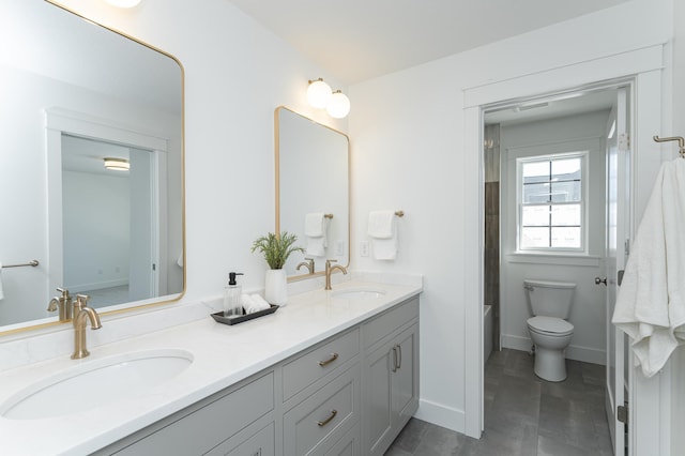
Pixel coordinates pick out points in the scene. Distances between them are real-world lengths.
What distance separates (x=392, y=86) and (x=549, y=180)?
6.95 feet

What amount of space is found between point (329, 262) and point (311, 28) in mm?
1426

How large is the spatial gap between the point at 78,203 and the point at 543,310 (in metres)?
3.56

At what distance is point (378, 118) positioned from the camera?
7.90 ft

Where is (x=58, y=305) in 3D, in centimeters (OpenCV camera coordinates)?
(-92, 25, 106)

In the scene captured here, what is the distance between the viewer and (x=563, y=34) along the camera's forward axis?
1.78 meters

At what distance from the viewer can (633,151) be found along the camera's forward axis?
1.63 m

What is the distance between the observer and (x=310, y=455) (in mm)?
1227

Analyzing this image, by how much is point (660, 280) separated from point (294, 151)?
74.0 inches

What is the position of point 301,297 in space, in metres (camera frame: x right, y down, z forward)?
(-0.25, 0.42, 1.98)

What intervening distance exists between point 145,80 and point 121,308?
897 mm

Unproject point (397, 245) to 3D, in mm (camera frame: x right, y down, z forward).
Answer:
(388, 124, 2305)

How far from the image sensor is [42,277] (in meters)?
1.04

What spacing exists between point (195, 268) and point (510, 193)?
3242mm

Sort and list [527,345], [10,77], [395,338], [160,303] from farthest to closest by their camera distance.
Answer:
1. [527,345]
2. [395,338]
3. [160,303]
4. [10,77]

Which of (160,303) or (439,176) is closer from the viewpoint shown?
(160,303)

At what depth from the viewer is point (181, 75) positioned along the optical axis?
4.64ft

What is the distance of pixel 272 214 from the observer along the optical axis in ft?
6.12

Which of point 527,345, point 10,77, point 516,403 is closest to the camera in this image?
point 10,77

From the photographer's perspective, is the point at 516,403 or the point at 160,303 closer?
the point at 160,303

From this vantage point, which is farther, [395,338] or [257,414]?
[395,338]

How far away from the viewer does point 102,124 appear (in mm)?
1187

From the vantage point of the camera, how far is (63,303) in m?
1.07
